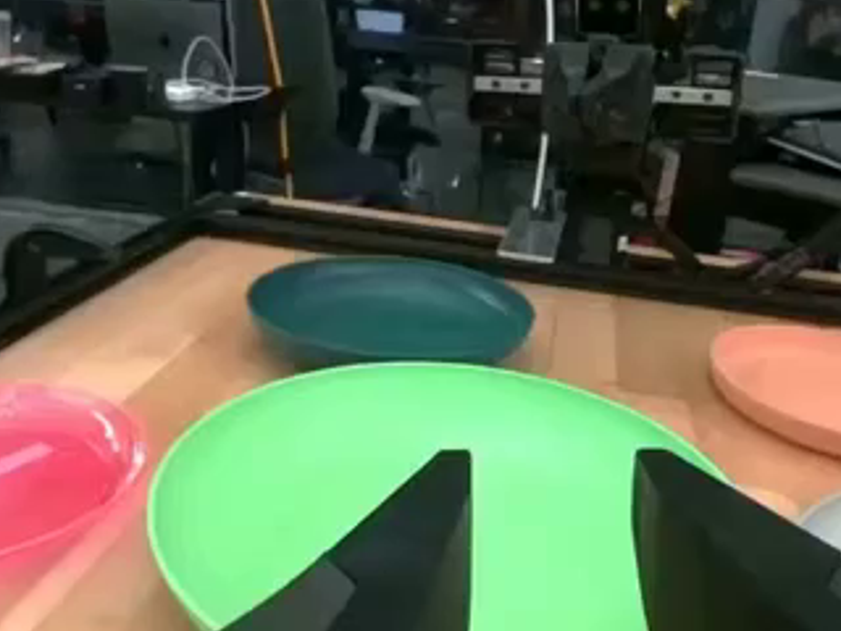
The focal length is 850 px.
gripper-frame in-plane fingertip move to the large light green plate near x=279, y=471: 10.1 cm left / 14.2 cm down
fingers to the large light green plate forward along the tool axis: 25.8 cm
